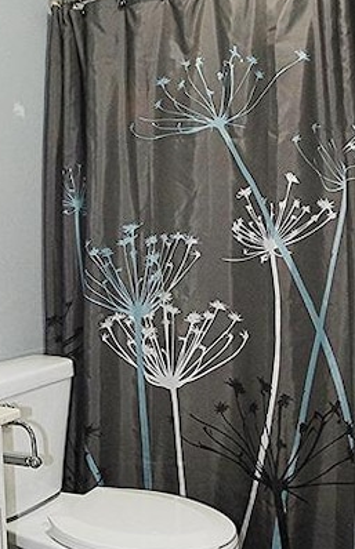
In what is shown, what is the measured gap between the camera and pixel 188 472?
6.96 ft

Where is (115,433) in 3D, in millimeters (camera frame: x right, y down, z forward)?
(-198, 508, 2189)

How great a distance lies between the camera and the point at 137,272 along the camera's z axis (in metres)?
2.17

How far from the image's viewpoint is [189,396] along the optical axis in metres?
2.12

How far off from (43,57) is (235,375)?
116 cm

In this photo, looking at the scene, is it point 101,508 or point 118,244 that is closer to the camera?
point 101,508

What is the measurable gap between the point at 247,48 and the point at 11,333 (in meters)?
1.05

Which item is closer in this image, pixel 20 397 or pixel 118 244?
pixel 20 397

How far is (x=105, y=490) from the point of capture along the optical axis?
6.41 feet

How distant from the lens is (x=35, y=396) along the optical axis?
188 centimetres

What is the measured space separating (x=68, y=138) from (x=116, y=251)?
0.39 metres

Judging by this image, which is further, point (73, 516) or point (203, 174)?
point (203, 174)

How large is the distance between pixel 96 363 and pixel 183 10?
1080mm

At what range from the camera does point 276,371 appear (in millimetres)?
2000

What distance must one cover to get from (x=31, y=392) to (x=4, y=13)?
1123 mm

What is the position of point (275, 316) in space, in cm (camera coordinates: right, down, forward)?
(26, 12, 200)

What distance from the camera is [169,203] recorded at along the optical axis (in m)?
2.14

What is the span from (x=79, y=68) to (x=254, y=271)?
85 cm

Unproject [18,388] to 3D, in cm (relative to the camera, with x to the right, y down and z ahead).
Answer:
(-42, 30, 180)

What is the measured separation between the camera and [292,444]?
6.49 ft

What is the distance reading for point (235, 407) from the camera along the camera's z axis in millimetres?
2057
